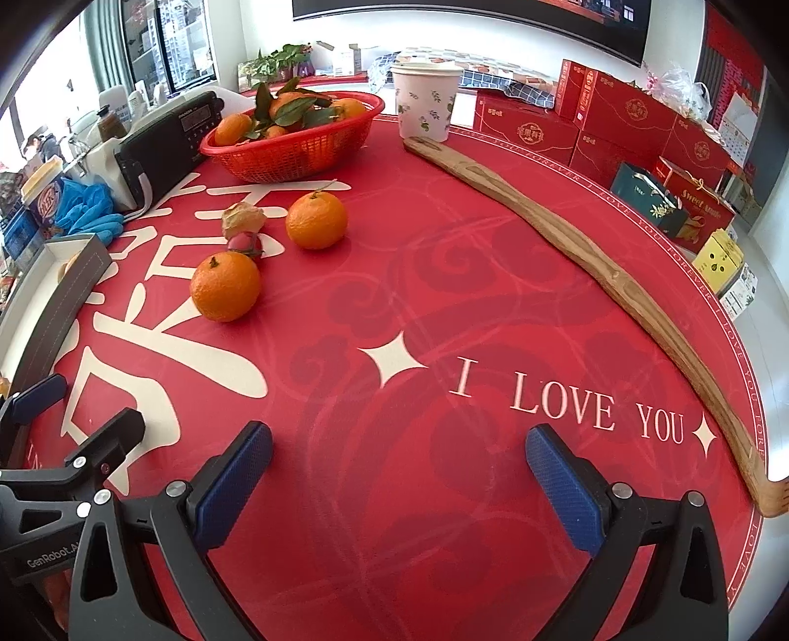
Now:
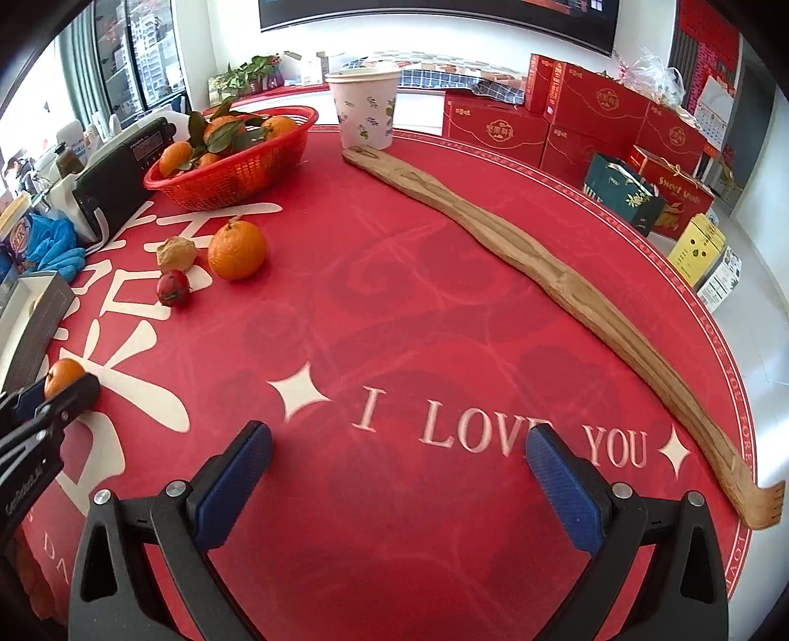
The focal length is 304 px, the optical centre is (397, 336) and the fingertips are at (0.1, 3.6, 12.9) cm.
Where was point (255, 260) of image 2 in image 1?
[337, 231]
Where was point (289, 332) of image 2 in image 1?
[377, 302]
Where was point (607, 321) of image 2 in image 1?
[652, 316]
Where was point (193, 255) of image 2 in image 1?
[261, 223]
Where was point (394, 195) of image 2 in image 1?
[460, 186]
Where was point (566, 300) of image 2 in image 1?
[619, 295]
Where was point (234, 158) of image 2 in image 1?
[305, 133]
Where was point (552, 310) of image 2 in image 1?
[607, 303]
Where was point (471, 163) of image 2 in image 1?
[526, 164]
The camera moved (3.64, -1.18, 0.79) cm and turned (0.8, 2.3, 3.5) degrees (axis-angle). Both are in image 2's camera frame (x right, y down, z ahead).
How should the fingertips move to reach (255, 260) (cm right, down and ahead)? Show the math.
Same point in image 1: (337, 231)
Lens distortion: too large to triangulate
Depth by eye ≈ 15.2 cm
Right of the camera ≈ -7.8 cm
Down from the camera ≈ -4.2 cm
Offset = (right, down, depth) − fingertips = (-7.8, -4.2, 15.2) − (0.1, 3.6, 12.9) = (-7.9, -7.8, 2.3) cm
Between the fingers? no
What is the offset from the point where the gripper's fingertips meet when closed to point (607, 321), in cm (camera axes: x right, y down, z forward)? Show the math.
Same point in image 1: (652, 316)
Lens distortion: too large to triangulate
Depth by eye ≈ 13.6 cm
Right of the camera ≈ 11.3 cm
Down from the camera ≈ -0.8 cm
Offset = (right, down, depth) − fingertips = (11.3, -0.8, 13.6) − (0.1, 3.6, 12.9) = (11.2, -4.4, 0.7) cm
Between the fingers? no
